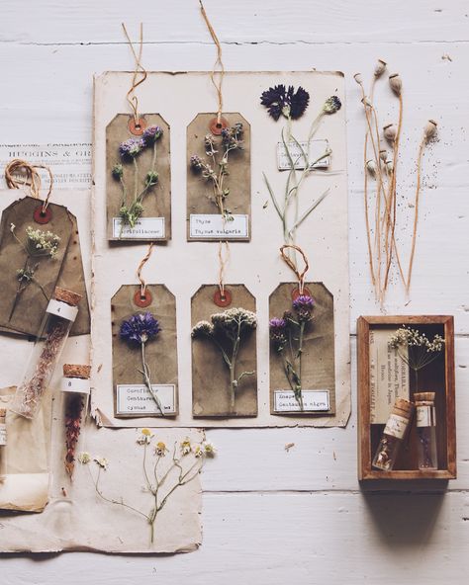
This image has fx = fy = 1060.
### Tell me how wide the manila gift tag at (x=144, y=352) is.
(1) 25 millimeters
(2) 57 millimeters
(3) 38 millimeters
2

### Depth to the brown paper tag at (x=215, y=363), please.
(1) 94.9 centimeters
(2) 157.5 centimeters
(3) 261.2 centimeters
1

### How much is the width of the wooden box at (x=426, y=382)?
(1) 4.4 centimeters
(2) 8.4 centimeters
2

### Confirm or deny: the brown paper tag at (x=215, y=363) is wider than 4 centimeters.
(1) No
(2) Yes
2

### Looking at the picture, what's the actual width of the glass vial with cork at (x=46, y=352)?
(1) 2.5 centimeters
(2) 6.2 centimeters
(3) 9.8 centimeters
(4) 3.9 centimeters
1

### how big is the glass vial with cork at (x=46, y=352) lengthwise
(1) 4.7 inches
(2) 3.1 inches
1

